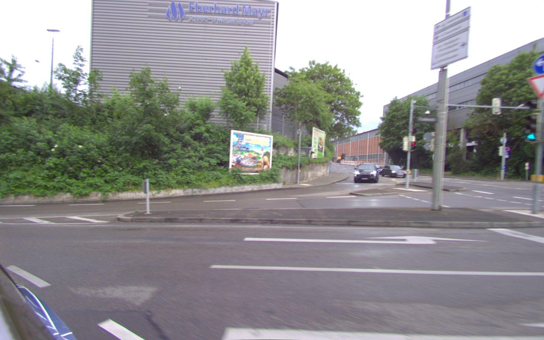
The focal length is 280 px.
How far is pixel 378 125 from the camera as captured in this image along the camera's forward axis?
2334 inches

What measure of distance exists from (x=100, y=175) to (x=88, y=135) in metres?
2.45

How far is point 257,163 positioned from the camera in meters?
20.1

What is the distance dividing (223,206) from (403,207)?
717cm

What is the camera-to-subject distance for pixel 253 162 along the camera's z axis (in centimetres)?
1983

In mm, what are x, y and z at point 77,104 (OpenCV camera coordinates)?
(-12166, -3994, 18105)

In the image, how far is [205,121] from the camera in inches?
849

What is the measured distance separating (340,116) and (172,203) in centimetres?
3234

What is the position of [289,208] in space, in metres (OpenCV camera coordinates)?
(0.84, 1.49, 10.86)

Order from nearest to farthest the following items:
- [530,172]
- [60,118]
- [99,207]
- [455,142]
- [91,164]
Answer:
[99,207] < [91,164] < [60,118] < [530,172] < [455,142]

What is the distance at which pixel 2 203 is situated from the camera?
13192mm

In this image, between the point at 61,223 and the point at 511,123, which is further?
the point at 511,123

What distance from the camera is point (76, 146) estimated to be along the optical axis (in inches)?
602

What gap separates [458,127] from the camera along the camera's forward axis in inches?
1935

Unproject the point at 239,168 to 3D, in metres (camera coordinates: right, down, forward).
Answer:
(-1.91, -0.02, 19.02)

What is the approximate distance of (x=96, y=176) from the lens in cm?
1537

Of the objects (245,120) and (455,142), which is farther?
(455,142)

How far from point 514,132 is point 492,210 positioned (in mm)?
32505

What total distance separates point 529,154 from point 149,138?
38.7 m

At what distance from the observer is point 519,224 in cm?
704

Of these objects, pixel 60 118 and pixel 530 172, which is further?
pixel 530 172

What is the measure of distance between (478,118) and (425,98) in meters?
39.4

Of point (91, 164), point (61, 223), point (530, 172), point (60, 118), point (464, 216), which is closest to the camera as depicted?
point (464, 216)
